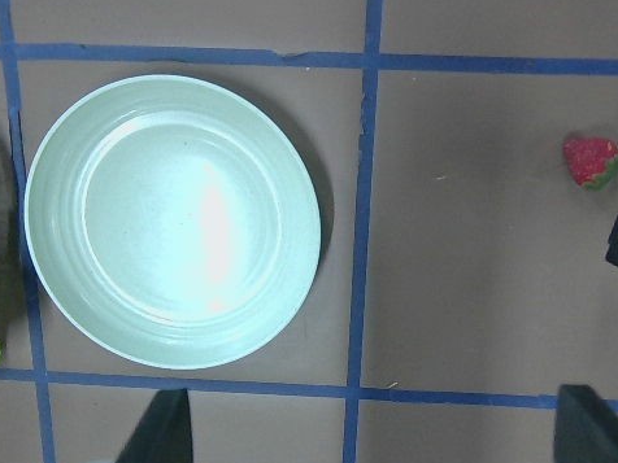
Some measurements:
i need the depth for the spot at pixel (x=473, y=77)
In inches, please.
15 in
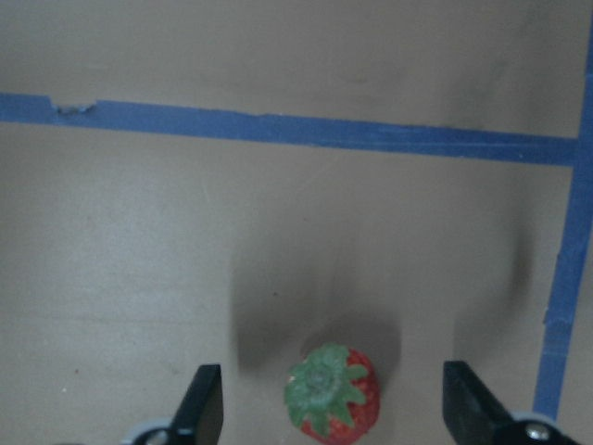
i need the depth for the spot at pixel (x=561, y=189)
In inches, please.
6 in
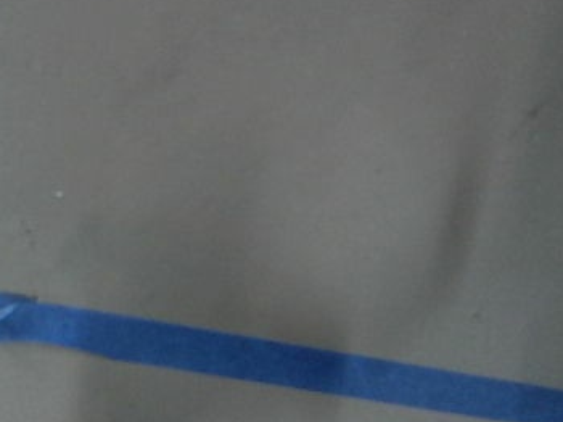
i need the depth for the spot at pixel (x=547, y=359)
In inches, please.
7 in
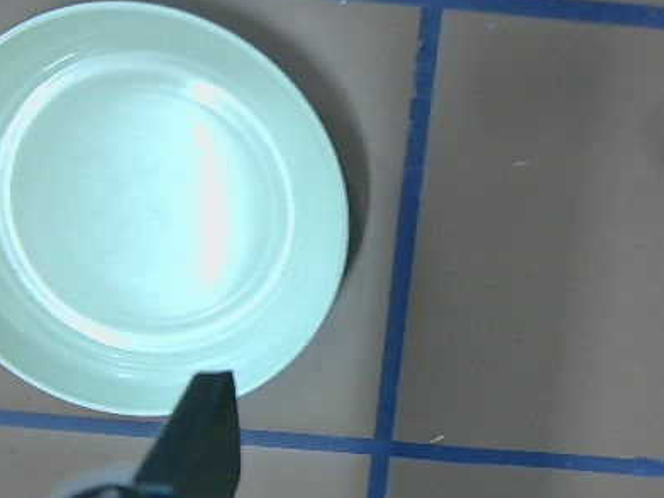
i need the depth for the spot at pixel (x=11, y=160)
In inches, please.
15 in
